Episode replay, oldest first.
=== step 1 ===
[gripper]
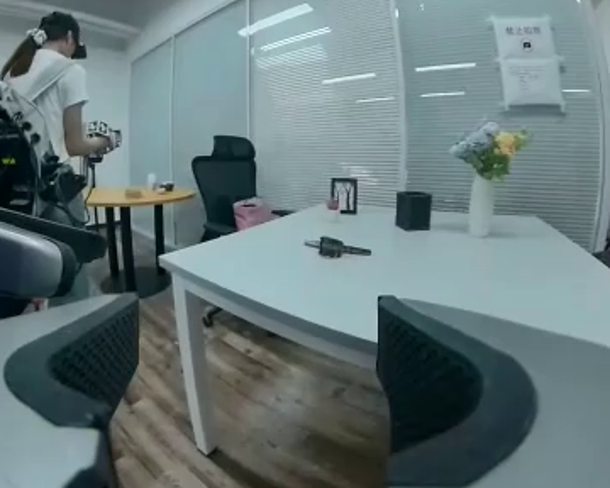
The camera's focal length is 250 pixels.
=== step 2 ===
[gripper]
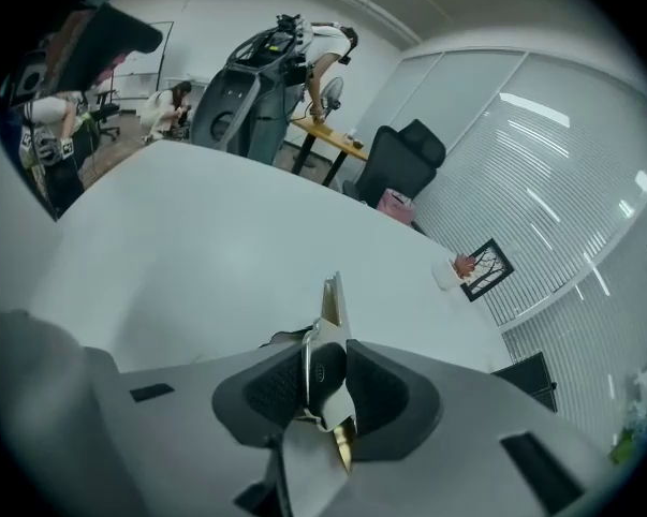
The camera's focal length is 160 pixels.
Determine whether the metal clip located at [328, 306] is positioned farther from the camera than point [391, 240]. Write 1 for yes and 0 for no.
0
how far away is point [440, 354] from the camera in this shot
17 centimeters
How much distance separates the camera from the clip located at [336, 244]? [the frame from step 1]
63 centimeters
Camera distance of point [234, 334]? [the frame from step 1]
146 centimeters
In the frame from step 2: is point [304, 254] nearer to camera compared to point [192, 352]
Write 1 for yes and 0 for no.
0
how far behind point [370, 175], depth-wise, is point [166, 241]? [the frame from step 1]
122 centimeters
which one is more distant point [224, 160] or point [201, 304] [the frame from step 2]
point [224, 160]
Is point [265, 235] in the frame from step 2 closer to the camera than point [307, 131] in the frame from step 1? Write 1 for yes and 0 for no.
1
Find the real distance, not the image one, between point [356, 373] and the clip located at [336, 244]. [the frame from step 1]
90 centimeters
